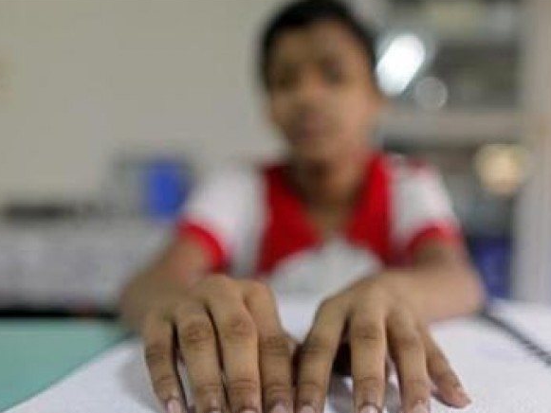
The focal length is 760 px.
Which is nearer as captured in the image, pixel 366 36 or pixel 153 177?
pixel 366 36

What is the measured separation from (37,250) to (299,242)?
1297mm

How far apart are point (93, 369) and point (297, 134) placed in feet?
1.74

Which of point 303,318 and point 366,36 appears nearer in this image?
point 303,318

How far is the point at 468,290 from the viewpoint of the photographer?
716 mm

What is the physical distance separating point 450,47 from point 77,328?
2151 mm

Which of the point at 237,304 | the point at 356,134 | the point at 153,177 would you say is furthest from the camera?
the point at 153,177

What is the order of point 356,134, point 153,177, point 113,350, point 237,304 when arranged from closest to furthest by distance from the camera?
point 237,304, point 113,350, point 356,134, point 153,177

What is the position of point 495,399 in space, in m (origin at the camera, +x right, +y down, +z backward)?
(0.12, 0.10, -0.40)

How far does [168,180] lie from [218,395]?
81.0 inches

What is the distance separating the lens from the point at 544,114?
2412 mm

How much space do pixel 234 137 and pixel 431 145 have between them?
0.68 metres

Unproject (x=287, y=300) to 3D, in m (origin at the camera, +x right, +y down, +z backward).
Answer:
(0.01, 0.09, -0.70)

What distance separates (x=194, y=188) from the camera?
2.40m

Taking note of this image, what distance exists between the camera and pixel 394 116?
2.48 metres

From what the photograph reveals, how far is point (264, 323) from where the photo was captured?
434mm

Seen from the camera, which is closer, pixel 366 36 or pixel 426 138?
pixel 366 36

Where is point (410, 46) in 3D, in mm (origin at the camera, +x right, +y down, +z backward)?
(457, -542, -2586)

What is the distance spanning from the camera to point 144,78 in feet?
7.96

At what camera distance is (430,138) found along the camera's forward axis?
2.52 meters

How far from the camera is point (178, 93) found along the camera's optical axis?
243 centimetres

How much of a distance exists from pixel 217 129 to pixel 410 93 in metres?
0.69

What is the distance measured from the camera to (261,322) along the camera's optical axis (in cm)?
43
